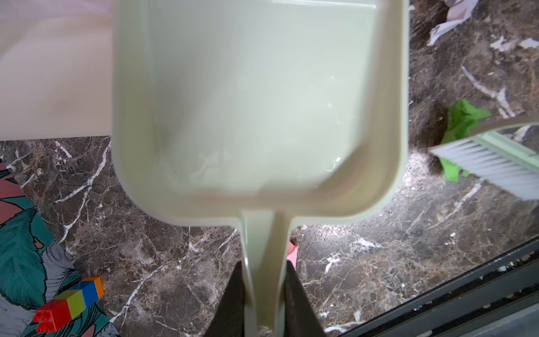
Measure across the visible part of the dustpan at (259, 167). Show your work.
Physical size ~ 11.4 cm
Edge pixels: (114, 166), (404, 168)
Size in pixels = sqrt((404 - 114)**2 + (168 - 166)**2) = 290 px
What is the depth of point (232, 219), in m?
0.074
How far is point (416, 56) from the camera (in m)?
0.201
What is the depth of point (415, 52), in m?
0.200
